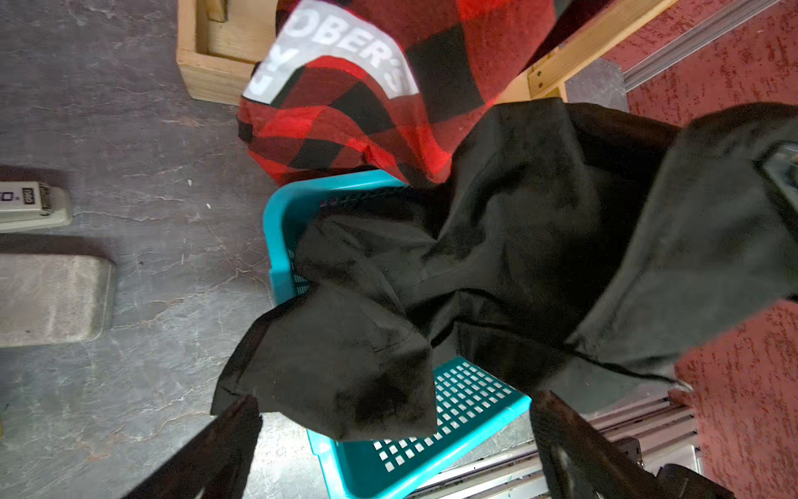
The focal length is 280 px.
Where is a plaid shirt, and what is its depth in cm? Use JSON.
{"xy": [375, 84], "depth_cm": 16.8}
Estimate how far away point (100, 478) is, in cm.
24.0
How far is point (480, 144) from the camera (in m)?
0.221
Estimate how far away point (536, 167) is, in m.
0.216
